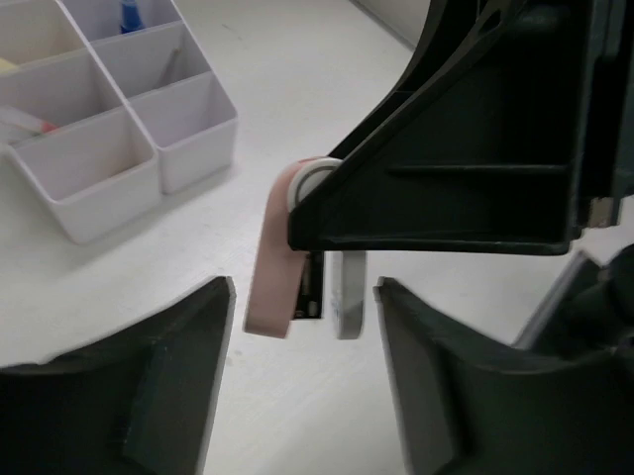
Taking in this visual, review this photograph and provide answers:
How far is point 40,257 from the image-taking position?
0.342 meters

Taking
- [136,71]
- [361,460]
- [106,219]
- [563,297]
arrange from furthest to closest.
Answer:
[563,297] > [136,71] > [106,219] > [361,460]

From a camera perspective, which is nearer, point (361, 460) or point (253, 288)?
point (253, 288)

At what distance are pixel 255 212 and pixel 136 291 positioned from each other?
0.143 metres

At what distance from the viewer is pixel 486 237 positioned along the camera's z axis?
0.117 metres

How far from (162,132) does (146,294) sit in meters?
0.165

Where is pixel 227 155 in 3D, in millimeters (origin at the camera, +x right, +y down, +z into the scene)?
(-102, -97, 428)

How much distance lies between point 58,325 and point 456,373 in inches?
13.79

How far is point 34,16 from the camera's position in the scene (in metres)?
0.322

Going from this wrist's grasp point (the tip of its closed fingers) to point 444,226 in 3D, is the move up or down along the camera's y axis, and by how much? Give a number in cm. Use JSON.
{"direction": "up", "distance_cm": 2.2}

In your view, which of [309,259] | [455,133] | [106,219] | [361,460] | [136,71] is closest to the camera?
[455,133]

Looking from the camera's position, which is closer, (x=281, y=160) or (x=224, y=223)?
(x=224, y=223)

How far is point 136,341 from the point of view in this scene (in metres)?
0.084

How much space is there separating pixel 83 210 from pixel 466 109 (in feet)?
1.040

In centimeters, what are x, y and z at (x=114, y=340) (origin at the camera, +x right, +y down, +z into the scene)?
(-4.6, 2.2, 8.5)

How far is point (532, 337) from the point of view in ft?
1.394

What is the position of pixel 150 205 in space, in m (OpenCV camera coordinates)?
(-0.170, -0.038, 0.386)

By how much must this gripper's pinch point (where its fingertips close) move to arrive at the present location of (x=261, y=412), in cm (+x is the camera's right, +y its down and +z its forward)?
(-4.4, 12.6, 17.5)

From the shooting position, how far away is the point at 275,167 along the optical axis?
46.2cm

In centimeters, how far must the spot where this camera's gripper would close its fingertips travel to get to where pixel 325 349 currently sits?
23.2

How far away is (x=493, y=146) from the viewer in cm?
11.6

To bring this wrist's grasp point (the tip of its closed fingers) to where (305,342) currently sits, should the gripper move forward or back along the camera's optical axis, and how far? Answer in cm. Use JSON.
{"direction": "forward", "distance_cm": 21.5}

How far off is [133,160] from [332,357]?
0.910 feet

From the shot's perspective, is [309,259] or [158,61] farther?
[158,61]

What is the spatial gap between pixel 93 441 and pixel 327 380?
1.003 feet

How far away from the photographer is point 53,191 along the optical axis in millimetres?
340

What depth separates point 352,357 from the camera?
369 millimetres
